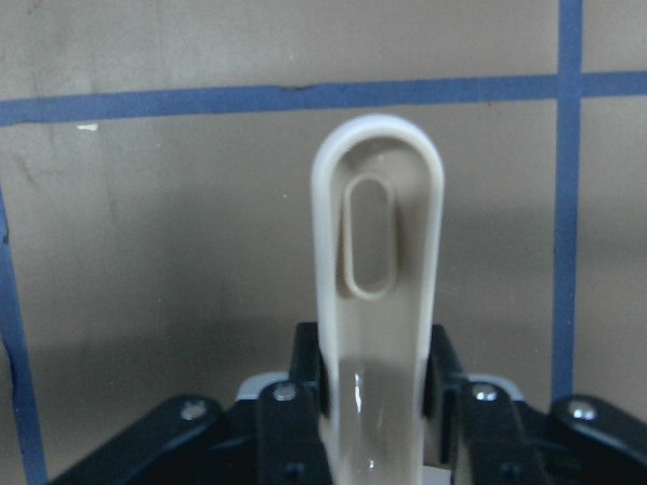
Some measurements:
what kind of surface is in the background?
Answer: a flat greyish surface marked with blue lines
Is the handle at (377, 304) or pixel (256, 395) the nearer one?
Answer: pixel (256, 395)
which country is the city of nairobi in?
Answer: nairobi is in kenya.
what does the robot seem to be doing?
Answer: gripping or picking something up
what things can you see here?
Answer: a pale slotted handle, black gripper fingers, tape strips
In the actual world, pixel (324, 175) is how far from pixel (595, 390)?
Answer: 175 millimetres
